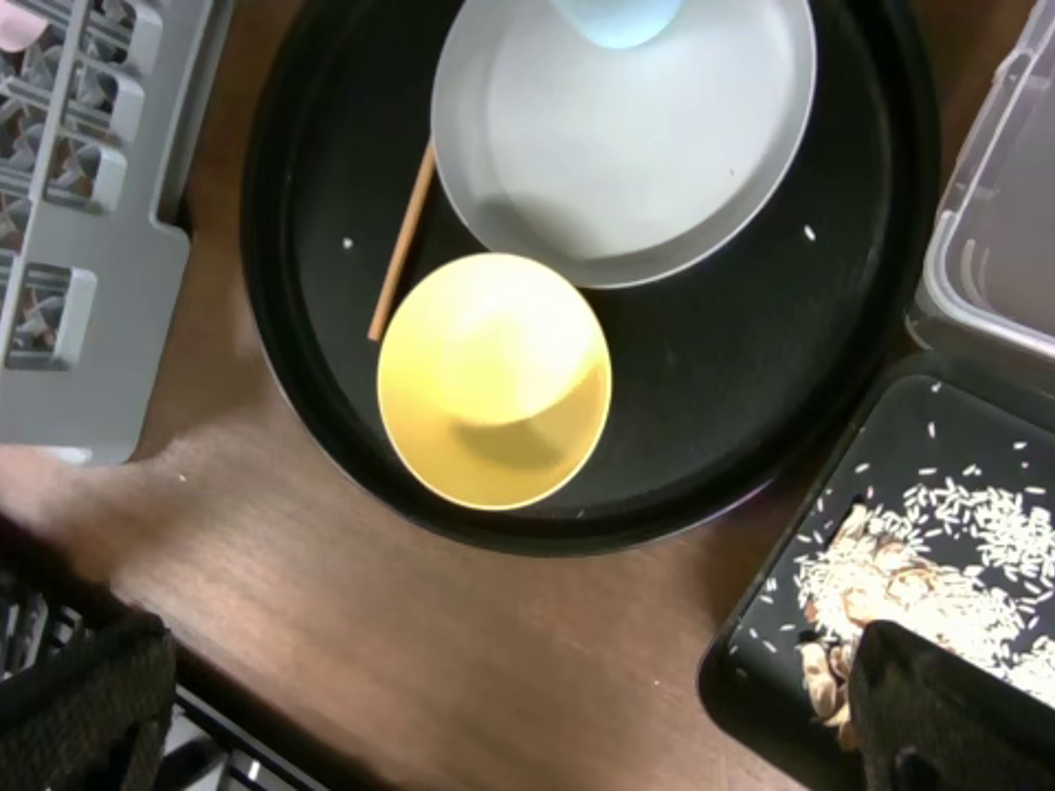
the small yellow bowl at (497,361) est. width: 11.5 cm.
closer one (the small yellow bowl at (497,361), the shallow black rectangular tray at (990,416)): The shallow black rectangular tray.
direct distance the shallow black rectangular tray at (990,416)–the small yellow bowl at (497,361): 22.6 cm.
